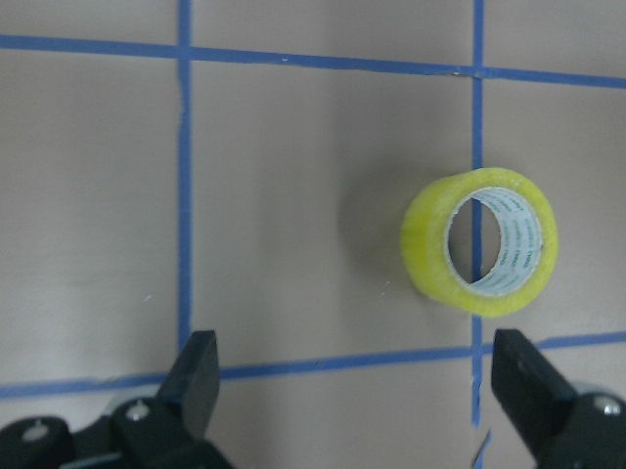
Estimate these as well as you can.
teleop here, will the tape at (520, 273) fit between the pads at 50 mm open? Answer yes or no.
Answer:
No.
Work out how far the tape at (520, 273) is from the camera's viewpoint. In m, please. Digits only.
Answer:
0.362
